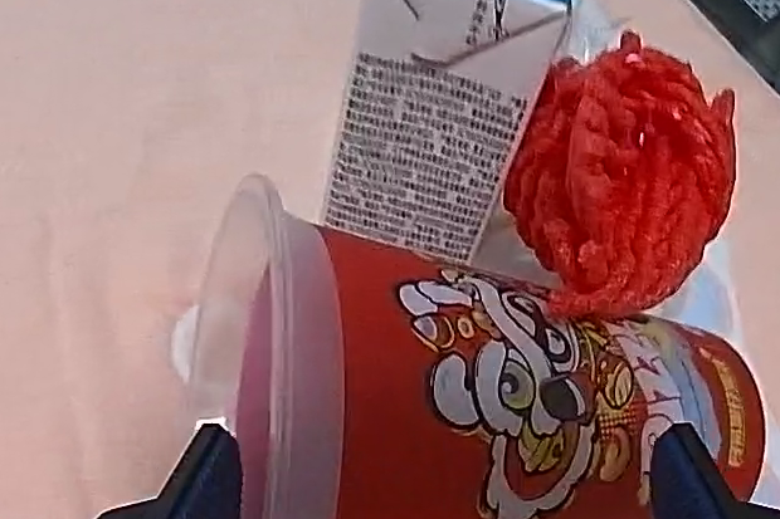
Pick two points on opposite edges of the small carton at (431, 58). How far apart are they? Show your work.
True size ≈ 3.9 cm
Endpoints: (357, 39), (539, 88)
Apparent size = sqrt((539 - 357)^2 + (88 - 39)^2) = 188 px
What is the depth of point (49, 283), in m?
0.195
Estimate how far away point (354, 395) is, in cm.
11.1
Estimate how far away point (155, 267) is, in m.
0.208
